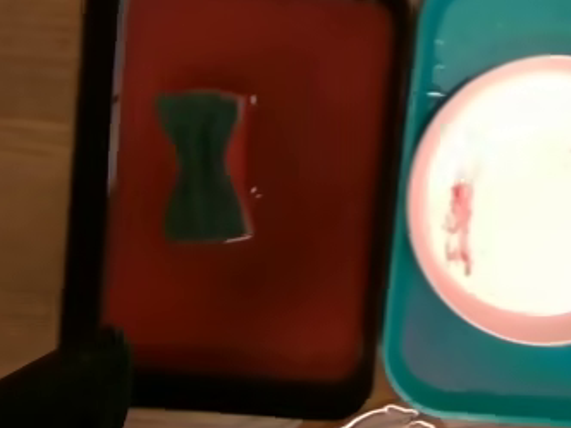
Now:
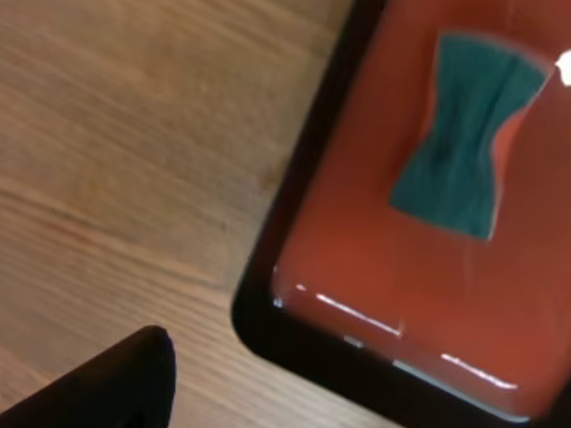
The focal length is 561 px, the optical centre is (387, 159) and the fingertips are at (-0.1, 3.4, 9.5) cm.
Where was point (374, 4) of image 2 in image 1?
[103, 94]
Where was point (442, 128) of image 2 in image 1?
[182, 166]
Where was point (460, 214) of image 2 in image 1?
[215, 226]
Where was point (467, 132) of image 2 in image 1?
[196, 164]
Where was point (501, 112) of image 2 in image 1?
[218, 140]
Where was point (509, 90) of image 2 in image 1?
[218, 123]
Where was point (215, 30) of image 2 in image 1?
out of view
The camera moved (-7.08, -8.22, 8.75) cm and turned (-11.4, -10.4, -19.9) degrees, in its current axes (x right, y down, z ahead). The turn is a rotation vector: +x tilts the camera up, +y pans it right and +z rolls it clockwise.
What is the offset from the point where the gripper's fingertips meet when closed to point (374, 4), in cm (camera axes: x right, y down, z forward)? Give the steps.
Same point in image 1: (103, 94)
Lens distortion: small
Corrected for the turn = (103, 94) rotated by (11.4, 10.4, 19.9) degrees = (264, -90)
Disparity in x = 264 − 374 = -110 px
Pixels from centre = 264 − 387 = -123 px
Depth = (focal length × move right − pixels from centre × move ahead) / disparity = (561 × (-7.08) − (-123) × 8.75) / (-110) = (-3971.88 − (-1076.25)) / (-110) = -2895.63 / (-110) = 26.3 cm
Right of the camera = (x − centre x) × depth / focal length = (374 − 387) × 26.3 / 561 = -0.6 cm
Down from the camera = (y − centre y) × depth / focal length = (4 − 159) × 26.3 / 561 = -7.3 cm
From the fingertips = (right, down, depth) − fingertips = (-0.6, -7.3, 26.3) − (-0.1, 3.4, 9.5) = (-0.5, -10.7, 16.8) cm
Between the fingers? no
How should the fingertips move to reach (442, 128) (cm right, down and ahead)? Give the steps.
Same point in image 1: (182, 166)
Lens distortion: small
Corrected for the turn = (182, 166) rotated by (11.4, 10.4, 19.9) degrees = (314, 5)
Disparity in x = 314 − 442 = -128 px
Pixels from centre = 314 − 387 = -73 px
Depth = (focal length × move right − pixels from centre × move ahead) / disparity = (561 × (-7.08) − (-73) × 8.75) / (-128) = (-3971.88 − (-638.75)) / (-128) = -3333.13 / (-128) = 26.0 cm
Right of the camera = (x − centre x) × depth / focal length = (442 − 387) × 26.0 / 561 = 2.5 cm
Down from the camera = (y − centre y) × depth / focal length = (128 − 159) × 26.0 / 561 = -1.4 cm
From the fingertips = (right, down, depth) − fingertips = (2.5, -1.4, 26.0) − (-0.1, 3.4, 9.5) = (2.6, -4.8, 16.5) cm
Between the fingers? no
